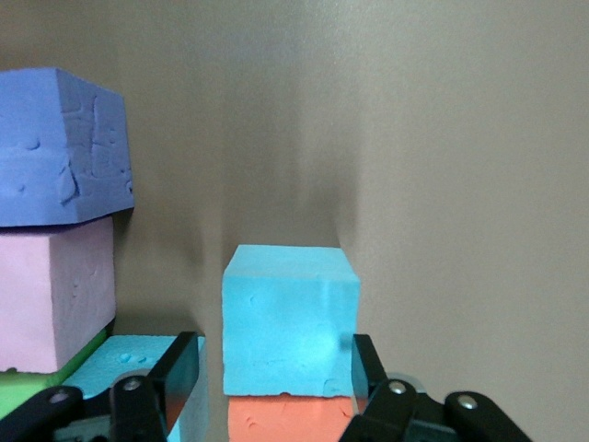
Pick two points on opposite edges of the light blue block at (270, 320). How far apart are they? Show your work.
Actual size ≈ 5.6 cm
Edge pixels: (223, 320), (355, 321)
Apparent size = √((355 - 223)² + (321 - 320)²) = 132 px
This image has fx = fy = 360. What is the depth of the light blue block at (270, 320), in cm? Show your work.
Distance from the camera = focal length × actual size / apparent size = 360 × 5.6 / 132 = 15.3 cm
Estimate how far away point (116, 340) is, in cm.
21.3
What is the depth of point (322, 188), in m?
0.208
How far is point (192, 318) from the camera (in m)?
0.219
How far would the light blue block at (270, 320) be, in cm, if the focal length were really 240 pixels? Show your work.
Distance from the camera = focal length × actual size / apparent size = 240 × 5.6 / 132 = 10.2 cm
